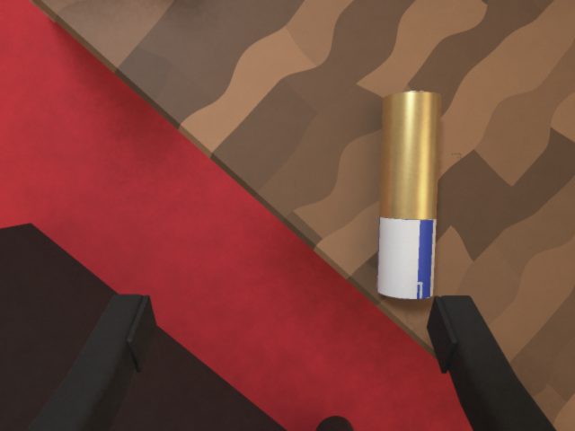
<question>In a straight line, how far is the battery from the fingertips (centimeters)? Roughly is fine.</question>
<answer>5 centimetres.</answer>
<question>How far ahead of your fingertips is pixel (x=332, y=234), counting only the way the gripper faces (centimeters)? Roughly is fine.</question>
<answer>3 centimetres.</answer>
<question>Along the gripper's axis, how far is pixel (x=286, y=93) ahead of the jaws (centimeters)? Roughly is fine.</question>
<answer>5 centimetres.</answer>
